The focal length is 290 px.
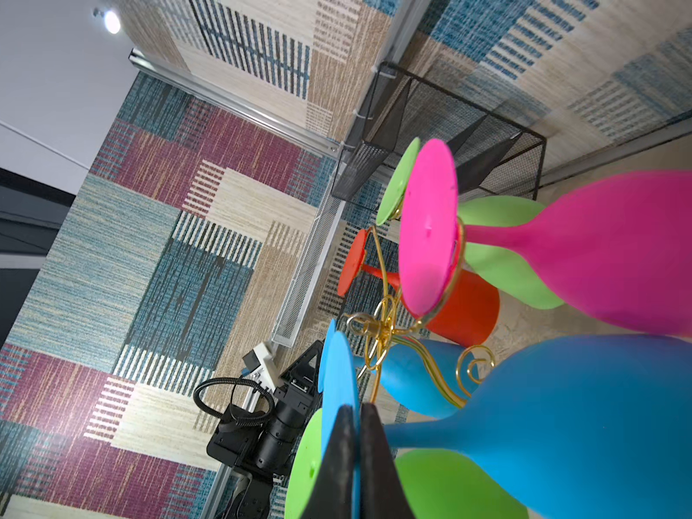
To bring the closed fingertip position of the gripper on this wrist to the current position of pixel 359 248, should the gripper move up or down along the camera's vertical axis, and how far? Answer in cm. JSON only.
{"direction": "up", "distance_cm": 6.0}

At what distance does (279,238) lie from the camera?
0.803 meters

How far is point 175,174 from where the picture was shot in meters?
0.757

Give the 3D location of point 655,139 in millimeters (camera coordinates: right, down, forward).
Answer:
(443, -160, 398)

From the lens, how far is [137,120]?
0.746 m

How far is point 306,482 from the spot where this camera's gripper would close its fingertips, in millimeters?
154

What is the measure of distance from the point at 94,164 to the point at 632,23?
1010 millimetres

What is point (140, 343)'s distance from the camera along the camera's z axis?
2.373ft

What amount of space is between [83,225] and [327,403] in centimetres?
84.9

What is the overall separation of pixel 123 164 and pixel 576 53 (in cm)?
92.1

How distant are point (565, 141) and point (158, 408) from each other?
1.015 meters

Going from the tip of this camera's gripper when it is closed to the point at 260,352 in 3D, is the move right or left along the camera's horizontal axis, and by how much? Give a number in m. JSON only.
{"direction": "left", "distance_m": 0.148}

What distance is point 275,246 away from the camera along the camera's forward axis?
800 millimetres

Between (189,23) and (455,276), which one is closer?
(455,276)

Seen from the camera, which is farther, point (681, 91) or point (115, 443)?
point (115, 443)

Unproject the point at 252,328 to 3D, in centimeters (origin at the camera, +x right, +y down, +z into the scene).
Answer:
(-24.3, 16.8, 77.6)

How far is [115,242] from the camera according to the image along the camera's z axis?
2.372 ft

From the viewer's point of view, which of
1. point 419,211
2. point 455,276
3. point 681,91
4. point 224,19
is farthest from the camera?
point 224,19

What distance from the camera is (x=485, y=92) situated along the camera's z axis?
1.552ft

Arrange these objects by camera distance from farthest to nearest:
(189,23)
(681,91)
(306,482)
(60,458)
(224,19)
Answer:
(60,458)
(189,23)
(224,19)
(681,91)
(306,482)

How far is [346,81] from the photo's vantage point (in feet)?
1.837

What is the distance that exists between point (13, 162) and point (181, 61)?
1.944m

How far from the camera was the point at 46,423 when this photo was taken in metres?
0.680

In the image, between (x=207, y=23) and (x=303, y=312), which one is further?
(x=303, y=312)

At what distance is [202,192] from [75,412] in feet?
1.816

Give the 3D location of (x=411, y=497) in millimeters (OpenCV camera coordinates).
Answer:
(48, 161, 211)

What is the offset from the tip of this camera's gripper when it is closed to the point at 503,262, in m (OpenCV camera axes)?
(0.127, -0.047, 0.140)
